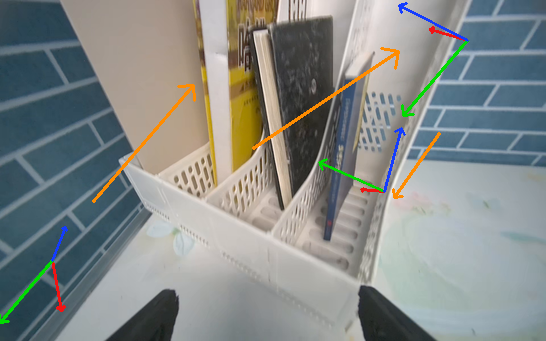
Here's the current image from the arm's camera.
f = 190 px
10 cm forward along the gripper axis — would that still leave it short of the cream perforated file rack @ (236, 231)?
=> Nope
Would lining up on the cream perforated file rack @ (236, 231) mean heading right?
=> Nope
